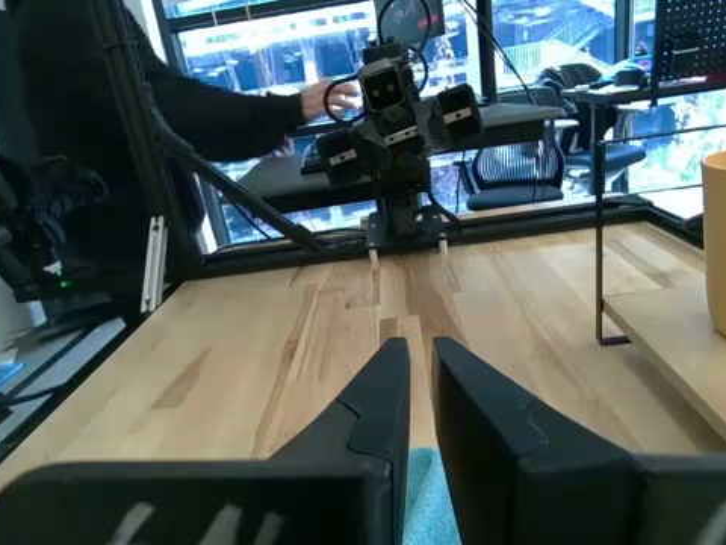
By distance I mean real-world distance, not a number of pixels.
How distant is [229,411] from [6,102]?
3.090m

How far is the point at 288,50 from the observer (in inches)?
137.51

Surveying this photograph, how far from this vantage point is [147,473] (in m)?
0.035

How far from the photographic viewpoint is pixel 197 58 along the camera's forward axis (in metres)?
3.557

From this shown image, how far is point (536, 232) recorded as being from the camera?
29.96 inches

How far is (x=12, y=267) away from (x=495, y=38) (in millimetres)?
1391

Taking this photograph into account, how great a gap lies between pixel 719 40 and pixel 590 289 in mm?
2140

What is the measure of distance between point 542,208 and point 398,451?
2.757ft

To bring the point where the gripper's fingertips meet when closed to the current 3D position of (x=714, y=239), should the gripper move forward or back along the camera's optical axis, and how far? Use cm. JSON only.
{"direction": "forward", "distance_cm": 21.1}

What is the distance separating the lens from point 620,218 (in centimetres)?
74.9

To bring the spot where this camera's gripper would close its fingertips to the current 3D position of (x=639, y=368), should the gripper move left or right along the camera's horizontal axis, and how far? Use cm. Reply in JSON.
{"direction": "right", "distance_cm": 21.7}

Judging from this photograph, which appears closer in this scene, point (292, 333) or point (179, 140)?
point (292, 333)

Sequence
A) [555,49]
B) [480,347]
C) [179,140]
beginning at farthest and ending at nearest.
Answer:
[555,49]
[179,140]
[480,347]

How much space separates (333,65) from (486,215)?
9.848ft

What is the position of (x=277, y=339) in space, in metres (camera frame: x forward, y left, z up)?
(0.557, 0.095, -0.076)

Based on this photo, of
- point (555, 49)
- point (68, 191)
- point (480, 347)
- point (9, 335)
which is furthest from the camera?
point (555, 49)

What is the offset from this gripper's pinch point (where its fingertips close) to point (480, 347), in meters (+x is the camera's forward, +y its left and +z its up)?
(0.366, -0.100, -0.054)

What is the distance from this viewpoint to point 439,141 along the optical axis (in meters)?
0.576

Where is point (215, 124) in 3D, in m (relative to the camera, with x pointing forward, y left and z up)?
(0.946, 0.281, 0.282)

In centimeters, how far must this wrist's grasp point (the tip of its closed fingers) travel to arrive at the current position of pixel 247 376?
41.2

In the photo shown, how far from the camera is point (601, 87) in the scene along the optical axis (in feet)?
8.042

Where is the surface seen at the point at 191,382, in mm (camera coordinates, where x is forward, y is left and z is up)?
(496, 171, -110)

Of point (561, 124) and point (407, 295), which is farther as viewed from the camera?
point (561, 124)

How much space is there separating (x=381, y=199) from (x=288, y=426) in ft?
1.413

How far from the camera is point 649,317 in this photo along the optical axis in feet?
1.275

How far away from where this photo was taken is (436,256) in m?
0.728

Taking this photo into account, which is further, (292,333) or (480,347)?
(292,333)
